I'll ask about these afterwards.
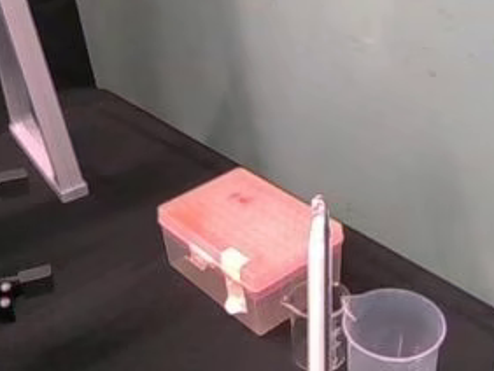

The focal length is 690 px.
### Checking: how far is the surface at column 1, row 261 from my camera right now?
~56.9 centimeters

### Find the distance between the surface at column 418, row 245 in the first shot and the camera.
~93.2 centimeters

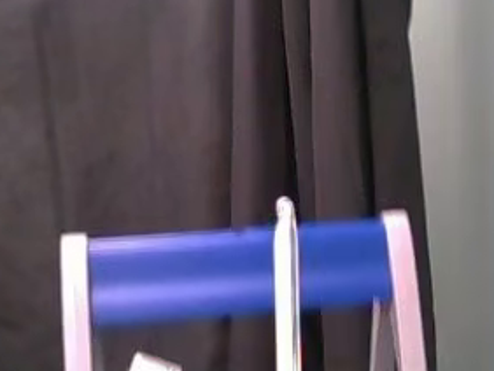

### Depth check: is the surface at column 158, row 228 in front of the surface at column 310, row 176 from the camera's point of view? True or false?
false

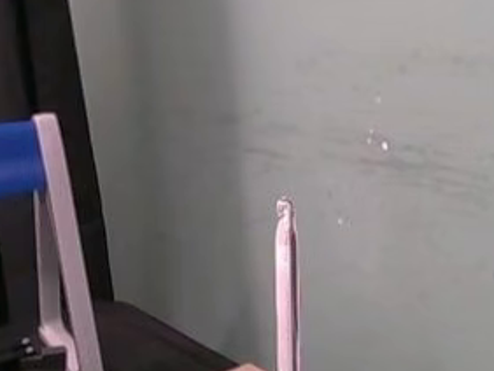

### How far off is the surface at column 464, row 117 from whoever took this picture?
~77.3 centimeters

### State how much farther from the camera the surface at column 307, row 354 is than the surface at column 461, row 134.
~30.6 centimeters

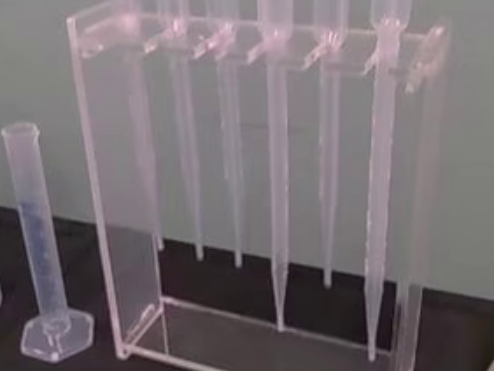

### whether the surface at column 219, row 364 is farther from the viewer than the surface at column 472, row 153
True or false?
false

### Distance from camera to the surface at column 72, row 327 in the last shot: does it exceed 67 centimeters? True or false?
false

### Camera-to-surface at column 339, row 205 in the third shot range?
~96.3 centimeters

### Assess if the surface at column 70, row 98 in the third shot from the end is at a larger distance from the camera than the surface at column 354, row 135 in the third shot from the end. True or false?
true

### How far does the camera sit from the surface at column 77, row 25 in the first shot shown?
~100.2 centimeters

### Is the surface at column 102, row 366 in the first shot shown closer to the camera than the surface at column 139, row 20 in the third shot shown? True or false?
true

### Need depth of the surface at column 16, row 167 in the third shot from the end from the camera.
~127.9 centimeters

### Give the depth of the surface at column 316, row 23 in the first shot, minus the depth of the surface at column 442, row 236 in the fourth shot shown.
20.7 centimeters

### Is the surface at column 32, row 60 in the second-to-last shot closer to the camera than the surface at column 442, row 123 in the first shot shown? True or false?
false

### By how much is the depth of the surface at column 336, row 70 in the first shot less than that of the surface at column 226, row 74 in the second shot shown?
24.8 centimeters

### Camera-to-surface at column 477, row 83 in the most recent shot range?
~61.3 centimeters

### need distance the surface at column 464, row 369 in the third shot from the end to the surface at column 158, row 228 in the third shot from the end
~65.1 centimeters

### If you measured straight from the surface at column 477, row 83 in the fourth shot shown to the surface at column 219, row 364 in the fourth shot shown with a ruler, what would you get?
~37.9 centimeters

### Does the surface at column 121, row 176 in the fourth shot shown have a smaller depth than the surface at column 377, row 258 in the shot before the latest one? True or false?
true

